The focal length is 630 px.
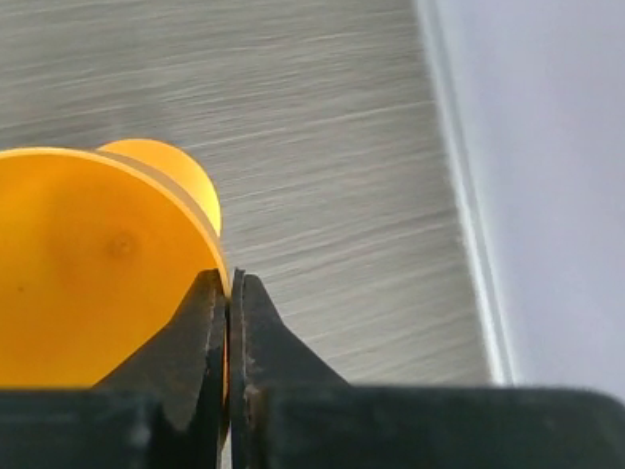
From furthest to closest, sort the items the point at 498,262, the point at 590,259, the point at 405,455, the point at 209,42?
1. the point at 498,262
2. the point at 590,259
3. the point at 209,42
4. the point at 405,455

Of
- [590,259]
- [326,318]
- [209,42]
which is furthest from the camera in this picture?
[590,259]

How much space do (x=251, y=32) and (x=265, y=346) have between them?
34.7cm

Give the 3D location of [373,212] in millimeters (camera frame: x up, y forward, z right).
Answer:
(15, 445, 42)

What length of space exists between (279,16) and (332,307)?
0.652 feet

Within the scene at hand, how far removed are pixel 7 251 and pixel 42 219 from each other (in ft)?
0.039

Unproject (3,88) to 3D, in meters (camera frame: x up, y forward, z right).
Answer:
(0.085, 0.341, -0.179)

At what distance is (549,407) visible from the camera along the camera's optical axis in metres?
0.036

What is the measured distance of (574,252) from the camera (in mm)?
468

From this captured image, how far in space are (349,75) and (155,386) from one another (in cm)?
38.5

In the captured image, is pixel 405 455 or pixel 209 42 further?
pixel 209 42

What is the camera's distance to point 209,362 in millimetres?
91

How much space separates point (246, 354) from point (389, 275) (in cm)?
36.1

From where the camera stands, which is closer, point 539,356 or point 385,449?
point 385,449

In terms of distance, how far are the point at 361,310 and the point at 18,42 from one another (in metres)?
0.278

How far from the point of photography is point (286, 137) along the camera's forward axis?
0.418m

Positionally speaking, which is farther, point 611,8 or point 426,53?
point 426,53

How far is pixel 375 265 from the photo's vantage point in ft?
1.459

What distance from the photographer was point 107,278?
0.175m

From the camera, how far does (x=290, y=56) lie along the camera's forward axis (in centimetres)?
42.0

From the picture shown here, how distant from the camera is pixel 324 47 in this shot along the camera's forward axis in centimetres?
43.1

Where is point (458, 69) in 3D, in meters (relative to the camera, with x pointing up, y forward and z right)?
(0.129, 0.501, 0.113)

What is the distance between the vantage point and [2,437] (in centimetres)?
3.2
